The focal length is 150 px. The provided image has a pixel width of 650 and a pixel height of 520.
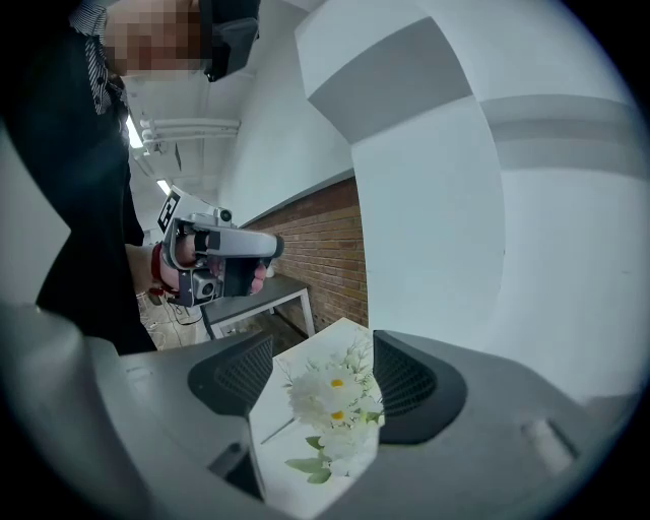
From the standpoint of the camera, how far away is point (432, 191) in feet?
1.04

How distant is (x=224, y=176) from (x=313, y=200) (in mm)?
2544

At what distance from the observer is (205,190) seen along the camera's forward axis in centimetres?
363.5

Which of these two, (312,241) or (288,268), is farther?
(288,268)

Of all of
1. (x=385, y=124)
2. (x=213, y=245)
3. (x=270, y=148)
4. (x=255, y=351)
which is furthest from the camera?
(x=270, y=148)

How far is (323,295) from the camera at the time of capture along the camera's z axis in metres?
1.14

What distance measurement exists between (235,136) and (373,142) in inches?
88.49

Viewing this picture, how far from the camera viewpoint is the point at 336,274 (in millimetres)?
975

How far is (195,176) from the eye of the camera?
9.126 ft

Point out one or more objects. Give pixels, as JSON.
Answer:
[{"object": "white table", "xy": [271, 428]}]

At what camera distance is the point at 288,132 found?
765mm

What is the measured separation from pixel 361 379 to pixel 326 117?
2.721 feet

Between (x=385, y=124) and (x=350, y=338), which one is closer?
(x=385, y=124)

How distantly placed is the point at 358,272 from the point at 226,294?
731 millimetres

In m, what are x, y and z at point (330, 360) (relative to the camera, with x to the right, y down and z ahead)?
(0.025, 0.358, 0.485)

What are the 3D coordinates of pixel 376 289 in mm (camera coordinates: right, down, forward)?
(192, 113, 536)

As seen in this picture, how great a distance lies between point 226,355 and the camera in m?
0.06

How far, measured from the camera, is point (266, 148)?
3.312ft
